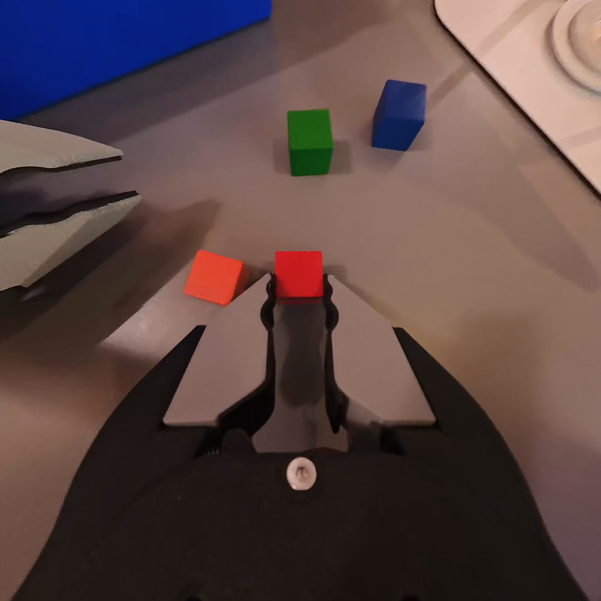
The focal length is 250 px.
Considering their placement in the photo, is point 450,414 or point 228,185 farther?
point 228,185

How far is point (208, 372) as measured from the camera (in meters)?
0.076

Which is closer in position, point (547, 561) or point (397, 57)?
point (547, 561)

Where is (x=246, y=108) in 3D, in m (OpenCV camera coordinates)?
(-0.037, -0.133, 0.175)

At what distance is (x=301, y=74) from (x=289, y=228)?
11.5cm

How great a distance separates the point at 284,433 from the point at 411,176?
7.32 inches

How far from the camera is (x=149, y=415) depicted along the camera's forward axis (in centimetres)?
6.4

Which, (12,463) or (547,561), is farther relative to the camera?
(12,463)

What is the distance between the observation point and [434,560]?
0.040 metres

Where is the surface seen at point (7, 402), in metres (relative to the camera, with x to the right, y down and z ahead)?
(-0.168, 0.058, 0.145)

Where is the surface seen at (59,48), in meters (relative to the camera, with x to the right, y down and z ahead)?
(-0.137, -0.143, 0.143)

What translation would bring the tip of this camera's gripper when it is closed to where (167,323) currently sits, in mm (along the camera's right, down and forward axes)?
(-81, 28, 2)

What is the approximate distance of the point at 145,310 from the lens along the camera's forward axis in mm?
155

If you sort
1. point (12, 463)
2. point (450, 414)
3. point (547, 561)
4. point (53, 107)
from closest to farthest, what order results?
point (547, 561) → point (450, 414) → point (12, 463) → point (53, 107)

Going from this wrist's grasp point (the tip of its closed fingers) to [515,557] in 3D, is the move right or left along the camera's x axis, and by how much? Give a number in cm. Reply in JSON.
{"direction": "right", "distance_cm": 3.5}

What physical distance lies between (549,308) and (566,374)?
42 millimetres

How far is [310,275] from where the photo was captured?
0.132m

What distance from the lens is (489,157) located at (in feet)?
0.579

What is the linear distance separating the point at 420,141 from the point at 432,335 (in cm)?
13.4

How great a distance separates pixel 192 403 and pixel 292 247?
11.7cm

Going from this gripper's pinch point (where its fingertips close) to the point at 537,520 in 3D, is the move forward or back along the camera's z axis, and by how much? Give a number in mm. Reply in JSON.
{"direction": "back", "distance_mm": 105}

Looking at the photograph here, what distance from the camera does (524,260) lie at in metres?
0.167

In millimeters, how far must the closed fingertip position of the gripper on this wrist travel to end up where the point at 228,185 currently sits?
79

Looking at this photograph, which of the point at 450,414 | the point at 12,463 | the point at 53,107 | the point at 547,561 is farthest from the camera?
the point at 53,107

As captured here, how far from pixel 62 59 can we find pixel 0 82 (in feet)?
0.119

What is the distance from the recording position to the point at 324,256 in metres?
0.164

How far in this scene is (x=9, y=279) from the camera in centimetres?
10.7
